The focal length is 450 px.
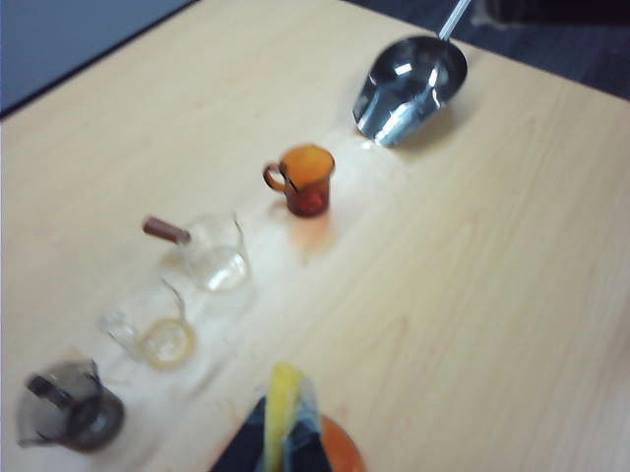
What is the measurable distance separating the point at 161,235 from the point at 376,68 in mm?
362

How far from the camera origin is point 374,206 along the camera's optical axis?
511 millimetres

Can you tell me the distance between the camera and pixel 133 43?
69.6 centimetres

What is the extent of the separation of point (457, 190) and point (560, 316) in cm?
17.5

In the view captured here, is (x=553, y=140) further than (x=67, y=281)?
Yes

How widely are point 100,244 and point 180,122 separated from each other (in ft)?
0.661

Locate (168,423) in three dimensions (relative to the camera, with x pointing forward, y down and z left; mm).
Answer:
(374, 155, 129)

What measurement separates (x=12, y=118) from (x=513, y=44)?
2052mm

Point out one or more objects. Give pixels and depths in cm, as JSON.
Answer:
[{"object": "lemon slice", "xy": [281, 402], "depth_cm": 9.8}]

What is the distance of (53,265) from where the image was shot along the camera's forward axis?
463 mm

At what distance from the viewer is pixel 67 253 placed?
47.2cm

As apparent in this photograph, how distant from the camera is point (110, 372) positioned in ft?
1.308

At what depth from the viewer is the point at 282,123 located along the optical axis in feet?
1.942

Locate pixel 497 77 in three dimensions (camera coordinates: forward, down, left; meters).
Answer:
(0.649, -0.231, -0.252)

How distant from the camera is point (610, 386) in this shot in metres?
0.392

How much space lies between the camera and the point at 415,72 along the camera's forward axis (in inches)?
24.21

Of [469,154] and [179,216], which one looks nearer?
[179,216]

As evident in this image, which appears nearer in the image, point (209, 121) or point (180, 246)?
point (180, 246)
